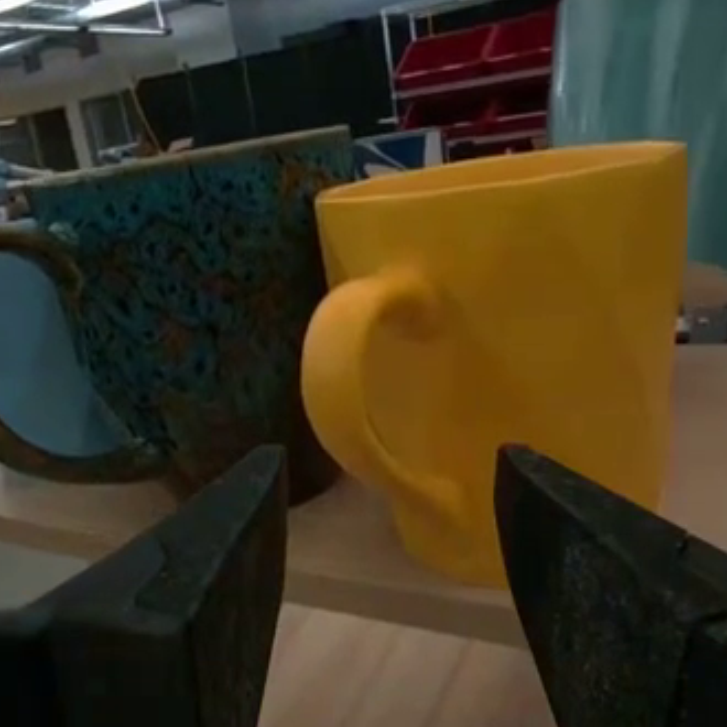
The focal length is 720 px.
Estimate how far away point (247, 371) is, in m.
0.20
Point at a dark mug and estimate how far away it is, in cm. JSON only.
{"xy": [170, 243], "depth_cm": 18.5}
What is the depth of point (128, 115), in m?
4.81
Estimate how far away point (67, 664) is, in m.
0.04
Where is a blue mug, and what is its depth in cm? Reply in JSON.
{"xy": [34, 351], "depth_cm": 21.4}
